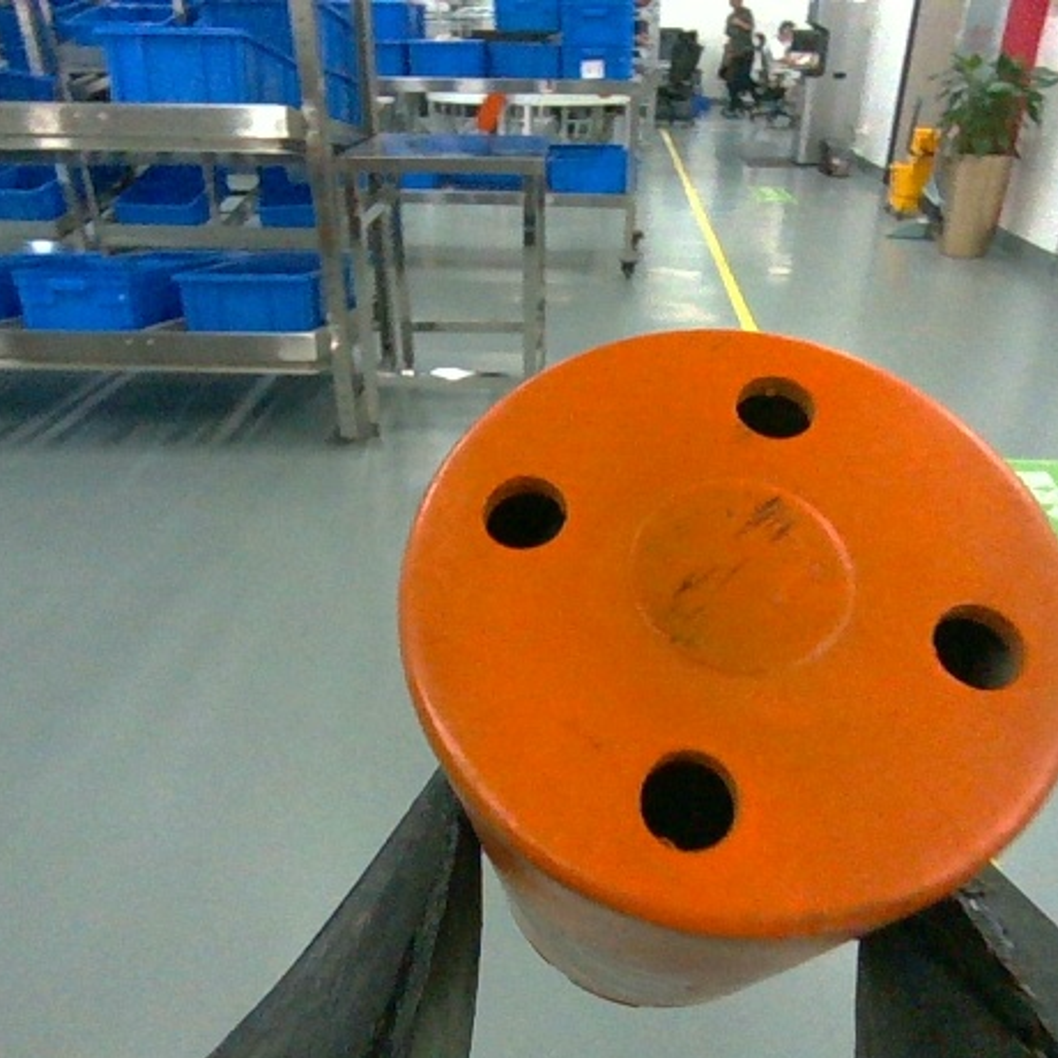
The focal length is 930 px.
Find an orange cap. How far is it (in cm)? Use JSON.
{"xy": [739, 656], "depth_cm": 6.2}
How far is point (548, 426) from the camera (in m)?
0.071
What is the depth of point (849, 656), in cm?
6.2
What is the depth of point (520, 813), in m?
0.060
